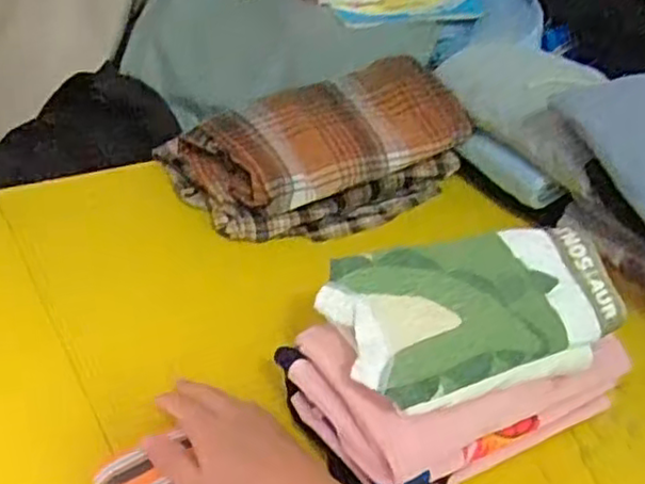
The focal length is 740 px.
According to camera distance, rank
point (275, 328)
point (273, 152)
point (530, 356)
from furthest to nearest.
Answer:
point (273, 152)
point (275, 328)
point (530, 356)

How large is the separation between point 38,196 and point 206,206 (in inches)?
6.72

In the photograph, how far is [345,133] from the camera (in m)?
0.746

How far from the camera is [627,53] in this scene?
1.312 metres

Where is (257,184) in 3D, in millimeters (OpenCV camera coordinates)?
(-60, -53, 686)

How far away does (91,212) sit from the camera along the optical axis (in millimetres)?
725

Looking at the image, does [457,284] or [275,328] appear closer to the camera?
[457,284]

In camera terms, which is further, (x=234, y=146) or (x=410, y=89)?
(x=410, y=89)

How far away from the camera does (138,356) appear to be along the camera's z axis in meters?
0.571

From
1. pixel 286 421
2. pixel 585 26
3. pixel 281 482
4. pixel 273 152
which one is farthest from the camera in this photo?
pixel 585 26

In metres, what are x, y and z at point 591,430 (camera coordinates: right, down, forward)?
(0.196, 0.137, 0.549)

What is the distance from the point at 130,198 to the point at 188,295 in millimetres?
168

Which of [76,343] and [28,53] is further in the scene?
[28,53]

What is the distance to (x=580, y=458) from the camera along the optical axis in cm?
52.7

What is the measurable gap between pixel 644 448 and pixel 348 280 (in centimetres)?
24.2

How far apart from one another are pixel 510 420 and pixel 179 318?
0.890 ft

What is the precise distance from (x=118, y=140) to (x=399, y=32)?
390 mm

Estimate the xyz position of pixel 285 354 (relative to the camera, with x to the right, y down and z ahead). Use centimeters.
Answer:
(-2.6, 7.7, 50.5)

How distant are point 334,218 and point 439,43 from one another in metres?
0.341

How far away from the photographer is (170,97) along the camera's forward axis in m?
0.957

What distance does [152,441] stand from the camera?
45.8 cm

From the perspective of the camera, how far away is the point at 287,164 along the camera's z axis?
0.710 m

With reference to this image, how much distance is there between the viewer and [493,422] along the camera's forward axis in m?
0.498
